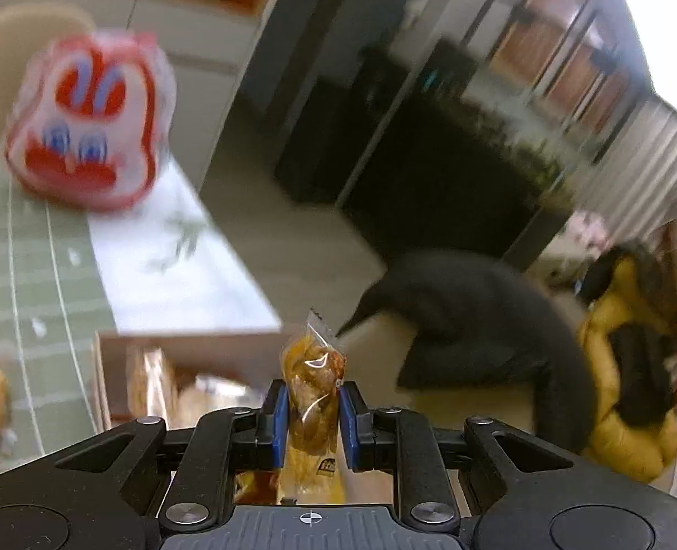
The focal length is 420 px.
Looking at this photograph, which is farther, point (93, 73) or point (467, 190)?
point (467, 190)

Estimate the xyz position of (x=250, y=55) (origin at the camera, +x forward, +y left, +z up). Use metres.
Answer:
(1.242, 0.282, 0.740)

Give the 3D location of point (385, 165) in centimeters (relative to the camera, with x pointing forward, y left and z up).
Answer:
(225.9, -26.5, 60.8)

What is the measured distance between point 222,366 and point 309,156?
2.049m

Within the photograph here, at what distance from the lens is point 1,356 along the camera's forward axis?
265 millimetres

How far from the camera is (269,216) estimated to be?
213.3cm

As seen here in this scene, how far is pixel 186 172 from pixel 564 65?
2.770m

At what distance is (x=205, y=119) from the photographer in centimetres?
131.4

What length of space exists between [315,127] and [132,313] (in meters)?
2.020

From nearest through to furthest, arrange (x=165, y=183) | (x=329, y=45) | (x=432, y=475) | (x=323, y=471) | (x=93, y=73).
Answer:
1. (x=432, y=475)
2. (x=323, y=471)
3. (x=93, y=73)
4. (x=165, y=183)
5. (x=329, y=45)

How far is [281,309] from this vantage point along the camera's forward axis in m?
1.669

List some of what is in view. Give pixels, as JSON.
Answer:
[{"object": "small clear-wrapped amber candy", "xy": [310, 386]}, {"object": "pink cardboard box", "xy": [107, 363]}]

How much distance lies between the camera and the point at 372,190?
2.361 m

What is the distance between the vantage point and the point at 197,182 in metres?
1.507

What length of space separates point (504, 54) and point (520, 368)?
239.9cm

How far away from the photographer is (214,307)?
0.434 meters

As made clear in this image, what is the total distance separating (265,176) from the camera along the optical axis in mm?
2442

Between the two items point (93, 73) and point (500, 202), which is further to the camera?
point (500, 202)
